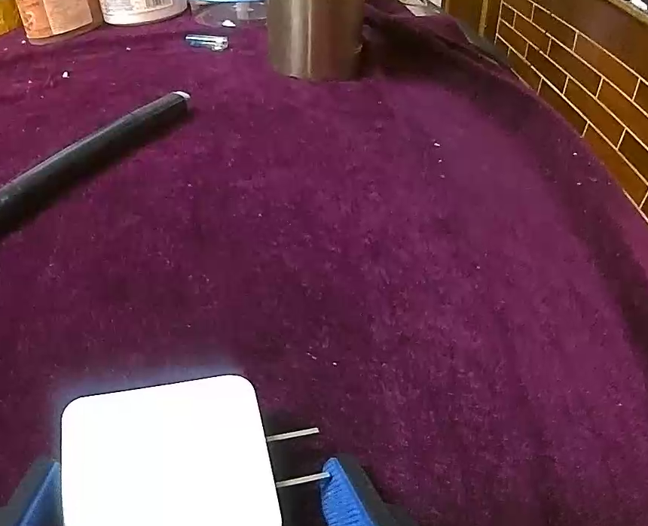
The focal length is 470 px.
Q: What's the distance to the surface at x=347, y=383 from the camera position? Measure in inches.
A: About 5.6 in.
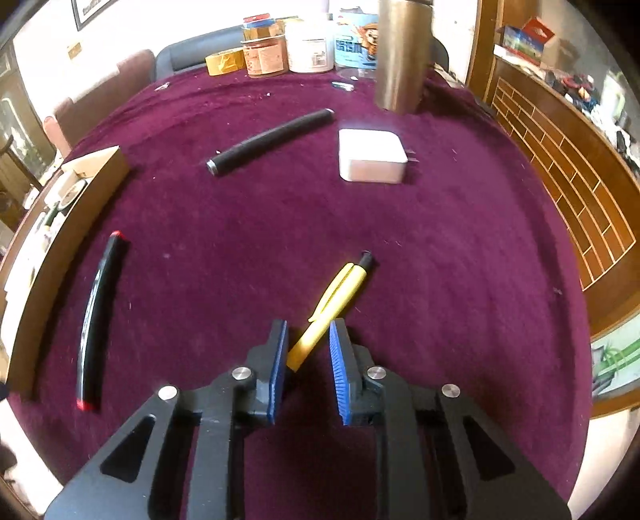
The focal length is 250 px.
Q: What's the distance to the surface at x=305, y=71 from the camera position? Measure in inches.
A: About 13.5 in.
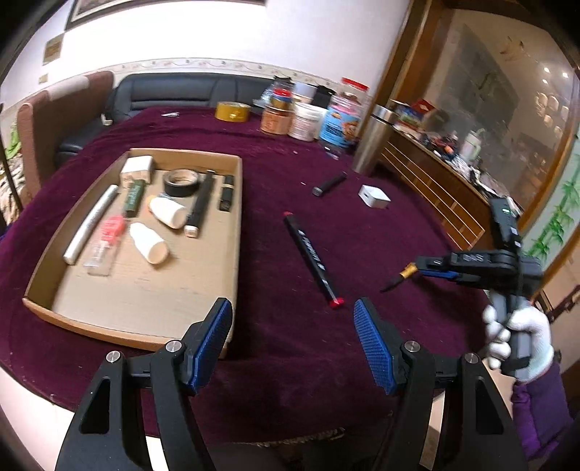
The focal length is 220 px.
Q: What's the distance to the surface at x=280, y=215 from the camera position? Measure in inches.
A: About 12.3 in.
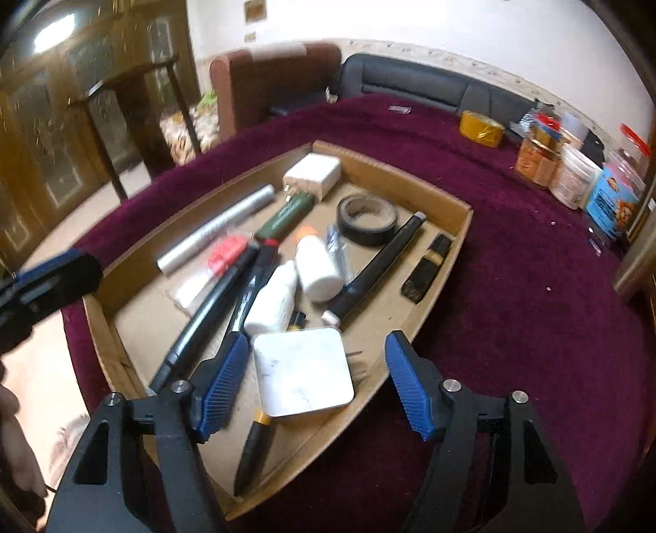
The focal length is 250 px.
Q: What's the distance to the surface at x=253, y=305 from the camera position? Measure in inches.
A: About 6.2 in.
